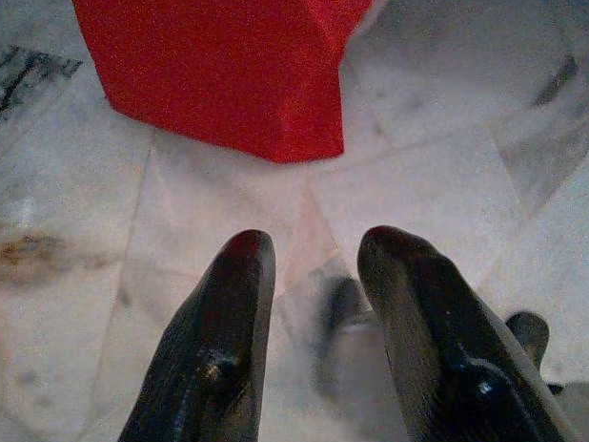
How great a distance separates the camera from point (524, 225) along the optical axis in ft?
1.985

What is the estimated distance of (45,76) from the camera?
25.58 inches

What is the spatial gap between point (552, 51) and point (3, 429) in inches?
43.67

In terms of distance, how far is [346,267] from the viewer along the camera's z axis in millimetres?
615

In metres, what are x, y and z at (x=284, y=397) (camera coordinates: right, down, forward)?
(-0.017, 0.283, 0.618)

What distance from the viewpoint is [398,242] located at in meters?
0.086

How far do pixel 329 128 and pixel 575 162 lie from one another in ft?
1.303

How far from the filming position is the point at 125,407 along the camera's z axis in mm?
641

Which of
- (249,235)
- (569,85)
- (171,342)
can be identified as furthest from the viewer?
(569,85)

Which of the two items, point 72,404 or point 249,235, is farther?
point 72,404

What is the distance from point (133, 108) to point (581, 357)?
798 mm

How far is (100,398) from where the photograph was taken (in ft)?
2.114

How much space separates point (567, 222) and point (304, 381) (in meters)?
0.488

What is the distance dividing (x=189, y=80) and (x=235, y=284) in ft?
1.500

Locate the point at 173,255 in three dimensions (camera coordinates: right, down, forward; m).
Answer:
(-0.199, 0.056, 0.634)

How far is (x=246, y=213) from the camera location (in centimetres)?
62.4

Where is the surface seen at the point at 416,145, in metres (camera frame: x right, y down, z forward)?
(0.194, -0.121, 0.612)

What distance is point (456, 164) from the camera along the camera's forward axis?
0.610 metres

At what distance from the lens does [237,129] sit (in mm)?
537

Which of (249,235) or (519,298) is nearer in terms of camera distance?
(249,235)

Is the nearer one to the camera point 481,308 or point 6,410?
point 481,308

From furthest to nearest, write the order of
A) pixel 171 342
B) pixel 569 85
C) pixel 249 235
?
pixel 569 85
pixel 249 235
pixel 171 342
